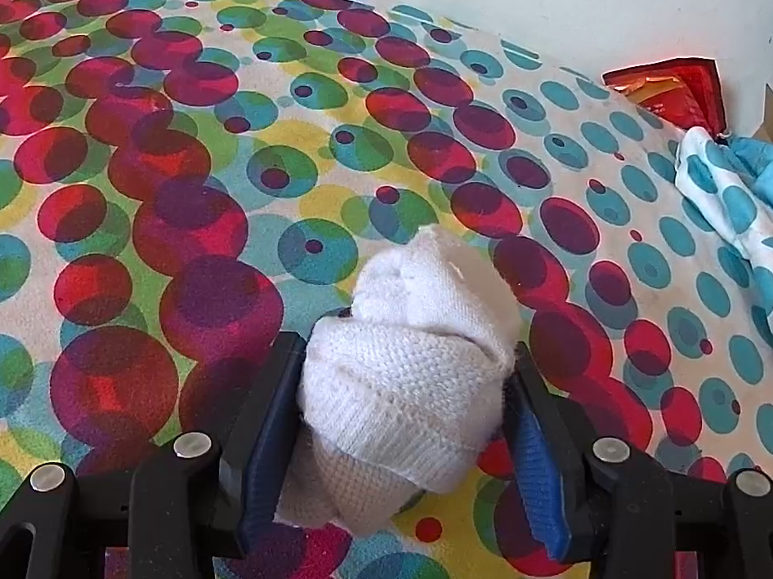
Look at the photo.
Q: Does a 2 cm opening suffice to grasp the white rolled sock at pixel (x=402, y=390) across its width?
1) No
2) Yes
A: 1) No
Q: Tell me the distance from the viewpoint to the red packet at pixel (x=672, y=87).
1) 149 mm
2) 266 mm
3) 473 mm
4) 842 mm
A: 2) 266 mm
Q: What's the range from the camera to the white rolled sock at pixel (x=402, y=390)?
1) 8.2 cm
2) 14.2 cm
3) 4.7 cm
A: 1) 8.2 cm
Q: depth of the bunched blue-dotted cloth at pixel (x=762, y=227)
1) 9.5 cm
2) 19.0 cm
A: 2) 19.0 cm
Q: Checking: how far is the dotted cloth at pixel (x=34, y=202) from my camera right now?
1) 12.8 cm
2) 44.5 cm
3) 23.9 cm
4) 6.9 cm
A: 1) 12.8 cm
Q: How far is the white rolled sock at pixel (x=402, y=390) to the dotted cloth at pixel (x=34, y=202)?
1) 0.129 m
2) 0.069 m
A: 1) 0.129 m
